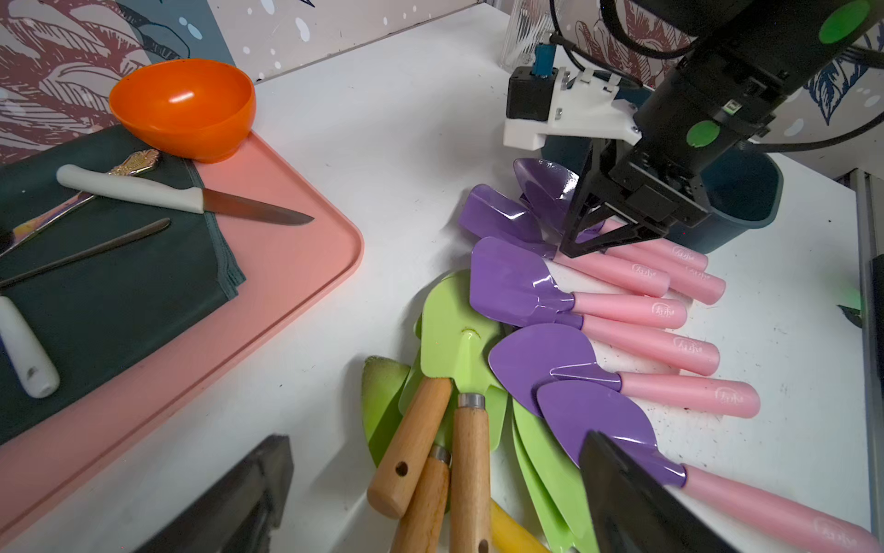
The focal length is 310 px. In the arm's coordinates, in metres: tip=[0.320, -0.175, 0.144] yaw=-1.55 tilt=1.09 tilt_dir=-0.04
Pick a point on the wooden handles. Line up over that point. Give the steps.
Wooden handles: pixel (472, 460)
Where the gripper would land: (417, 472)
Offset right in the image ≈ 0.033 m
Offset up in the image ≈ 0.006 m
Image right, in the arm's axes = (cos(yaw), sin(yaw)) = (cos(-1.55), sin(-1.55)) = (0.021, -1.000)
Image up, in the arm's axes = (-sin(yaw), cos(yaw)) = (1.000, 0.021)
Move = offset right · image right + offset up · image up = 0.033 · (0.021, -1.000) + 0.006 · (1.000, 0.021) = (0.007, -0.033) m
Goal = tip + move = (0.320, -0.175) + (0.007, -0.033) = (0.327, -0.208) m
Distance to move = √(0.007² + (-0.033)²) = 0.034 m
Lined up already (within 0.02 m)? 0.034 ≥ 0.02, so no
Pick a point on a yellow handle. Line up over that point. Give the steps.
Yellow handle: pixel (512, 531)
Where the gripper would land: (417, 472)
Offset right in the image ≈ 0.056 m
Offset up in the image ≈ -0.025 m
Image right, in the arm's axes = (cos(yaw), sin(yaw)) = (cos(-1.55), sin(-1.55)) = (0.021, -1.000)
Image up, in the arm's axes = (-sin(yaw), cos(yaw)) = (1.000, 0.021)
Move = offset right · image right + offset up · image up = 0.056 · (0.021, -1.000) + (-0.025) · (1.000, 0.021) = (-0.024, -0.057) m
Goal = tip + move = (0.320, -0.175) + (-0.024, -0.057) = (0.296, -0.232) m
Distance to move = √((-0.024)² + (-0.057)²) = 0.062 m
Lined up already (within 0.02 m)? 0.062 ≥ 0.02, so no
